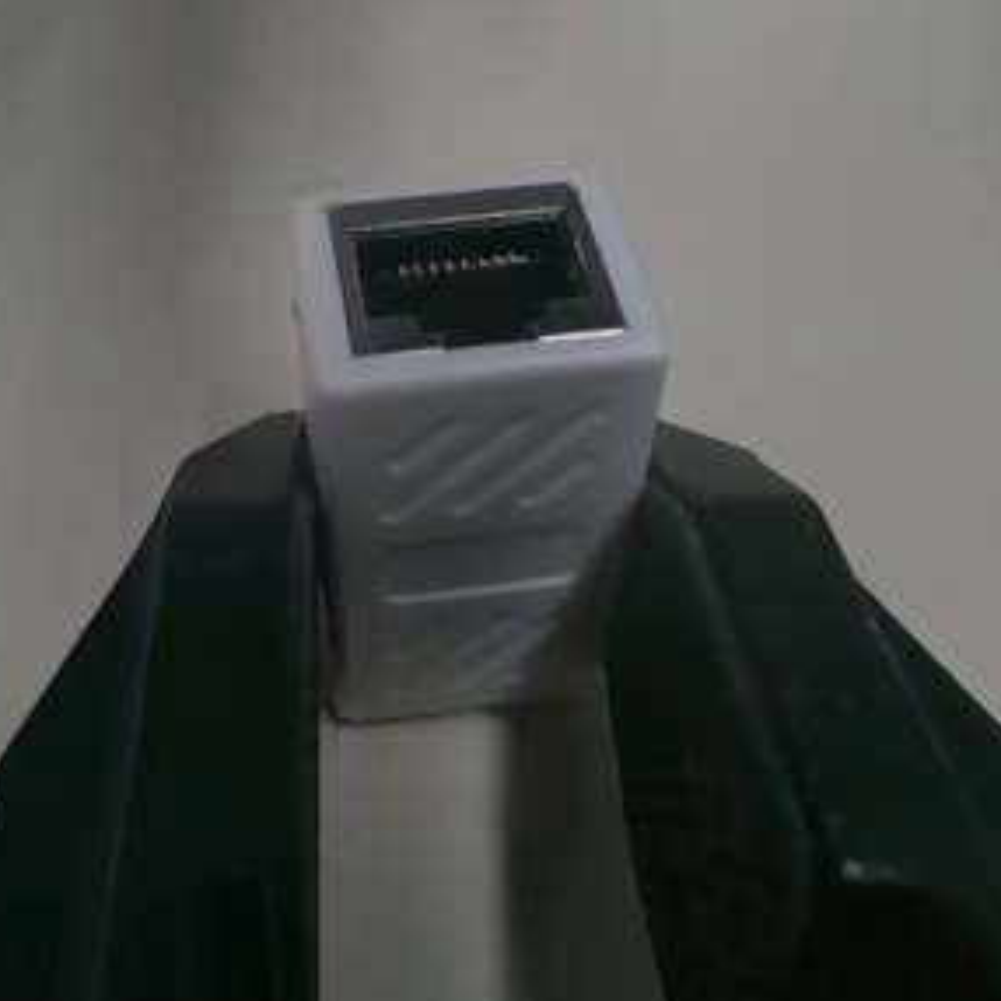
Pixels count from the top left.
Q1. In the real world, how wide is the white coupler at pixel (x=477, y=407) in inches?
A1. 0.8 in.

